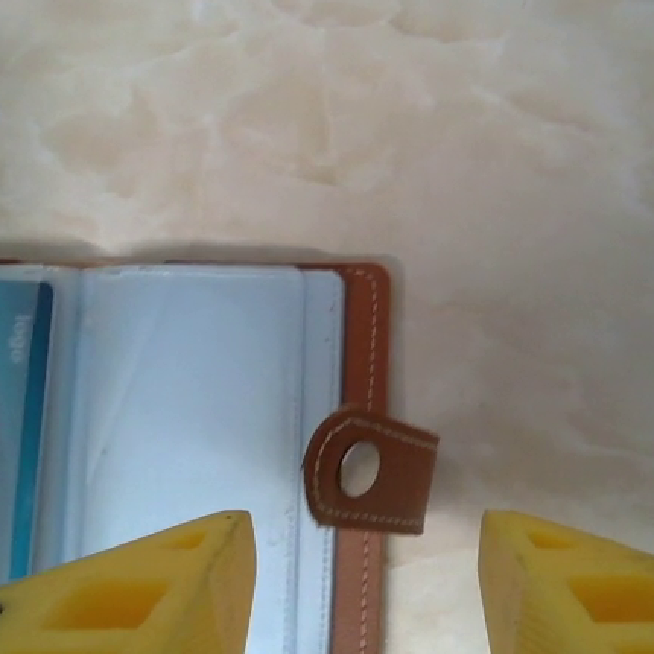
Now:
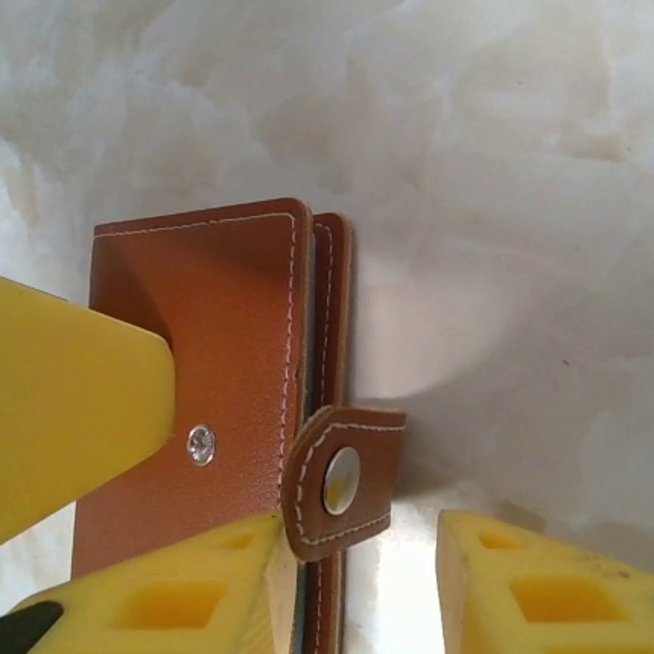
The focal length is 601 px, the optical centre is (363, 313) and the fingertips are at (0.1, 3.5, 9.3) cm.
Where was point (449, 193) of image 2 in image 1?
[217, 202]
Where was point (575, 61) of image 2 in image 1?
[306, 114]
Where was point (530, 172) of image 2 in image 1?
[276, 189]
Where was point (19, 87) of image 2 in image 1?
out of view
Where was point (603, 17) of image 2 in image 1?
[324, 86]
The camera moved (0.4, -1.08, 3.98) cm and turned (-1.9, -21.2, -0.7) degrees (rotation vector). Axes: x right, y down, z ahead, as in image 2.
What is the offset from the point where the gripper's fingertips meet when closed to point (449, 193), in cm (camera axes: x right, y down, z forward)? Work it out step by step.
Same point in image 1: (217, 202)
Lens distortion: small, but the parallax is too slight for a reliable depth
Depth by eye ~ 12.1 cm
Right of the camera = (x - centre x) * depth / focal length = (449 - 363) * 12.1 / 601 = 1.7 cm
Down from the camera = (y - centre y) * depth / focal length = (193 - 313) * 12.1 / 601 = -2.4 cm
Offset = (right, down, depth) - fingertips = (1.7, -2.4, 12.1) - (0.1, 3.5, 9.3) = (1.6, -5.9, 2.8) cm
Between the fingers? no
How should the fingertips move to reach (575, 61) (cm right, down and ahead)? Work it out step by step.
Same point in image 1: (306, 114)
Lens distortion: small
Without the rotation = (306, 114) rotated by (1.9, 21.2, 0.7) degrees = (536, 85)
Shift in x = 536 - 575 = -39 px
Pixels from centre = 536 - 363 = 173 px
Depth = (focal length * move right - pixels from centre * move ahead) / shift = (601 * 0.4 - 173 * 3.98) / (-39) = (240.4 - 688.54) / (-39) = -448.14 / (-39) = 11.5 cm
Right of the camera = (x - centre x) * depth / focal length = (575 - 363) * 11.5 / 601 = 4.1 cm
Down from the camera = (y - centre y) * depth / focal length = (61 - 313) * 11.5 / 601 = -4.8 cm
Offset = (right, down, depth) - fingertips = (4.1, -4.8, 11.5) - (0.1, 3.5, 9.3) = (4.0, -8.3, 2.2) cm
Between the fingers? no
